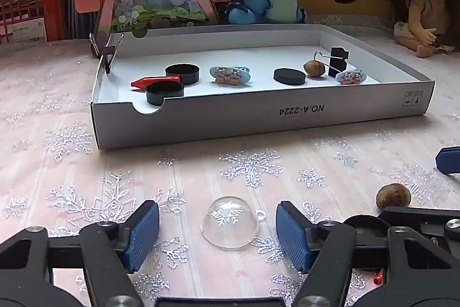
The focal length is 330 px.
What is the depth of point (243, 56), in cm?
40.3
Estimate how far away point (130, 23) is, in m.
0.415
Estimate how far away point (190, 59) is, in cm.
39.3
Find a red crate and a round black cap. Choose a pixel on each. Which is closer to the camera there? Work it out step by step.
Red crate: pixel (20, 6), depth ≈ 43.0 cm
Round black cap: pixel (284, 75), depth ≈ 32.4 cm
Compare the depths: 32.4 < 43.0
Answer: round black cap
